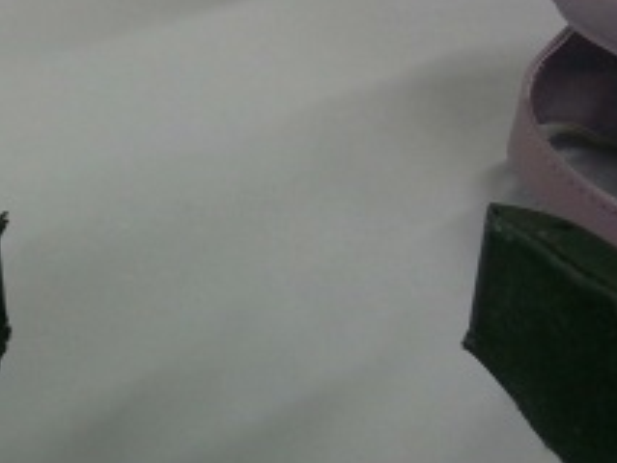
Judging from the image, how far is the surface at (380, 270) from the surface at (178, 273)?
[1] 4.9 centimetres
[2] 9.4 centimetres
[1]

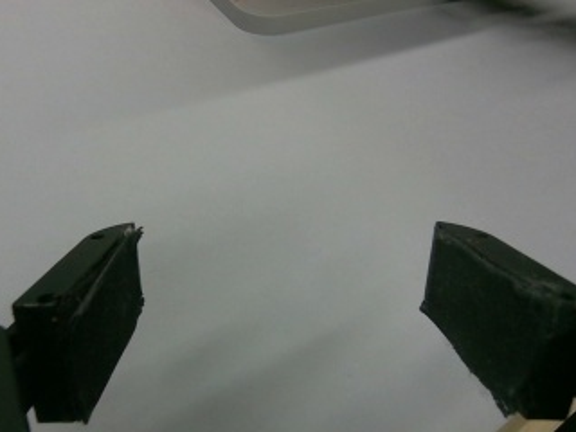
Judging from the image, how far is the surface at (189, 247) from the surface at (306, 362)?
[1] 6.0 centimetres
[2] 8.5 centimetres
[1]

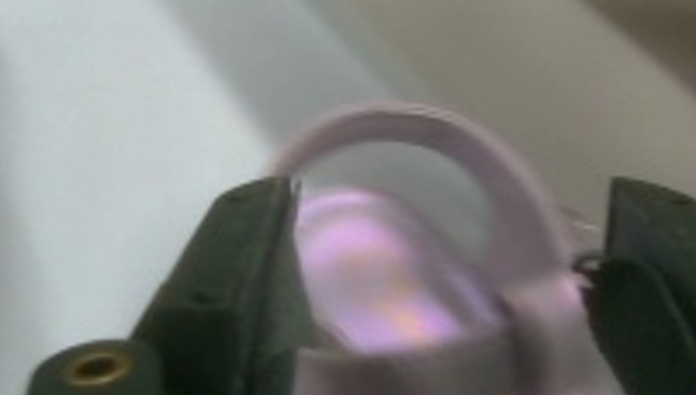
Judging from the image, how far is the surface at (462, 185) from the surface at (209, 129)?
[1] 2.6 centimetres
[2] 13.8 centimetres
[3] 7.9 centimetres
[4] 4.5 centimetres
[3]

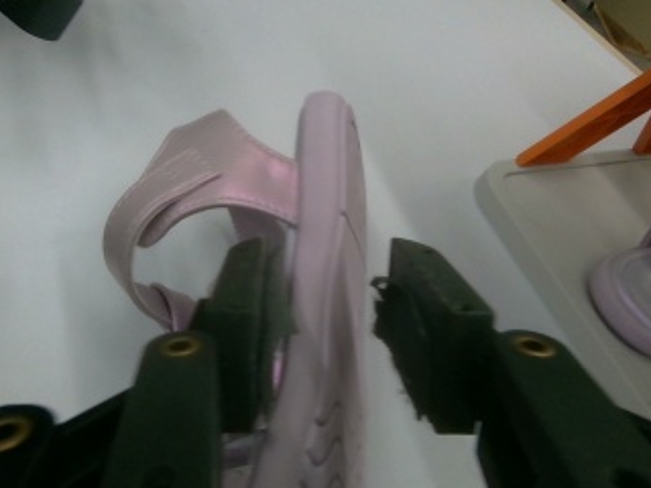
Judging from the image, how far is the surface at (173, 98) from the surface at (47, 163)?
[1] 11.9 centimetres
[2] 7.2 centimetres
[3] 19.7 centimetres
[2]

